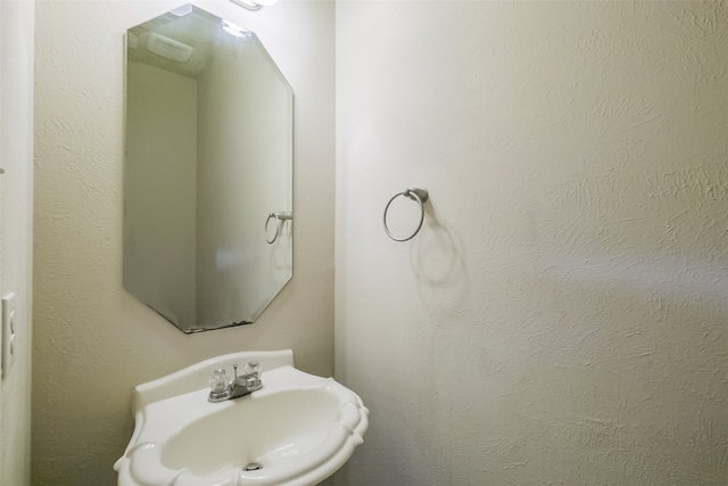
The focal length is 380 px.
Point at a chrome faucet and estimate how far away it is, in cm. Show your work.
Position in the image: (236, 384)
Endpoints: (209, 392), (262, 373)
Span in pixels = √((262 − 209)² + (392 − 373)²) = 56 px
Real span ≈ 15.0 cm
Distance from the camera = focal length × real span / span in pixels = 380 × 15.0 / 56 = 101.8 cm
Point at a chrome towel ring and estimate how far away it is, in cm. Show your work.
Position in the image: (415, 197)
Endpoints: (393, 239), (421, 188)
Span in pixels = √((421 − 393)² + (239 − 188)²) = 58 px
Real span ≈ 16.2 cm
Distance from the camera = focal length × real span / span in pixels = 380 × 16.2 / 58 = 106.1 cm
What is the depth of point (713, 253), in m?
0.681
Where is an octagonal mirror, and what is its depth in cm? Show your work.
Position in the image: (206, 172)
Endpoints: (197, 8), (213, 327)
Span in pixels = √((213 − 197)² + (327 − 8)²) = 319 px
Real span ≈ 92.5 cm
Distance from the camera = focal length × real span / span in pixels = 380 × 92.5 / 319 = 110.2 cm
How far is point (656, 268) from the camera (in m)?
0.729
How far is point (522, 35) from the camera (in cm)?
89.1
